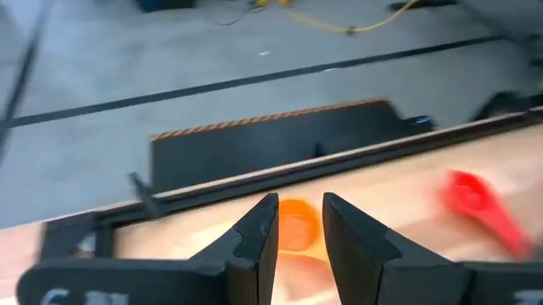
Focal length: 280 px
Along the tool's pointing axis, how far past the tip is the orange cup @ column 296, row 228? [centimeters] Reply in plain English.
The forward offset of the orange cup @ column 296, row 228 from the gripper's fingertips along the approach axis is 21.5 centimeters.

